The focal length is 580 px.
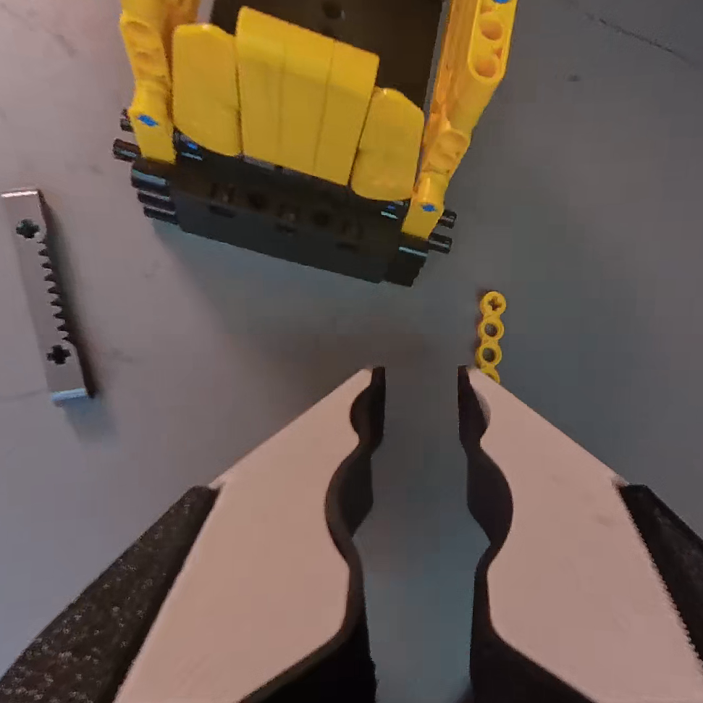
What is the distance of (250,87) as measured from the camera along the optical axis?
0.122 meters

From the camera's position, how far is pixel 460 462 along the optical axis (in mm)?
171

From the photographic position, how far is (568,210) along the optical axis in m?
0.196

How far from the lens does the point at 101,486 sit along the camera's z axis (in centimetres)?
15.7

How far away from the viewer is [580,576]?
72 mm

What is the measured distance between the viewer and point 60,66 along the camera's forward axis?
0.182 m

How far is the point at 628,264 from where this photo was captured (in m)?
0.195

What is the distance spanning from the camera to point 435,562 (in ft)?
0.534

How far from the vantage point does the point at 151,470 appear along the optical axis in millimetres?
159
